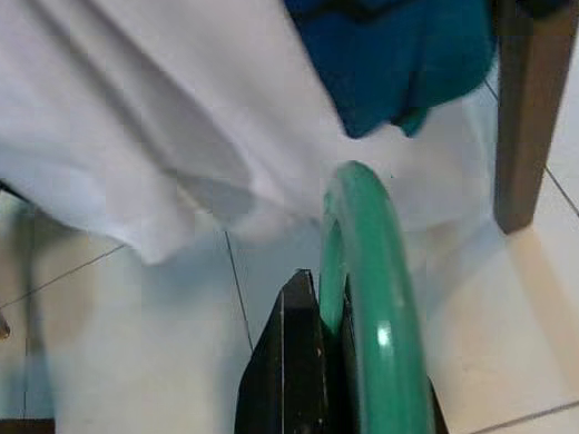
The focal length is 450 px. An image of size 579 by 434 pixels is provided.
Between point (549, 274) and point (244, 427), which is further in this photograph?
point (549, 274)

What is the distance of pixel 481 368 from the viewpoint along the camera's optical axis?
62.6 centimetres

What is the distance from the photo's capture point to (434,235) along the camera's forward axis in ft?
2.361

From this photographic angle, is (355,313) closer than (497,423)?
Yes

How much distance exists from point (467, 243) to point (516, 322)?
0.137 m

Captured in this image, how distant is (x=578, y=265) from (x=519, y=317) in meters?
0.105

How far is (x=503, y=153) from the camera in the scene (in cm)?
48.8

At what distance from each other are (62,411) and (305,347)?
1084mm

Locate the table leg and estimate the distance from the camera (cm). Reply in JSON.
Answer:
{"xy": [529, 98], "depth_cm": 38.0}

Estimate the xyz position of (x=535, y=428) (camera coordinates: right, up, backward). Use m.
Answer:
(0.321, -0.278, -0.591)

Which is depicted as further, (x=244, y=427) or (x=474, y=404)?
(x=474, y=404)

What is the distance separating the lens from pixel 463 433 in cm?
61.4

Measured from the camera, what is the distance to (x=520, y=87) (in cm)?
37.0

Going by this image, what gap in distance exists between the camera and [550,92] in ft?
1.246

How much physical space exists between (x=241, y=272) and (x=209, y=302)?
9.1 cm

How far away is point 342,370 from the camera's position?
6.9 cm

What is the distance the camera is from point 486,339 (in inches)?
24.93

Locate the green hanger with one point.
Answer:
(374, 298)

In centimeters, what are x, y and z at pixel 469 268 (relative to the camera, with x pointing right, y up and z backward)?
(26.9, -7.7, -67.8)
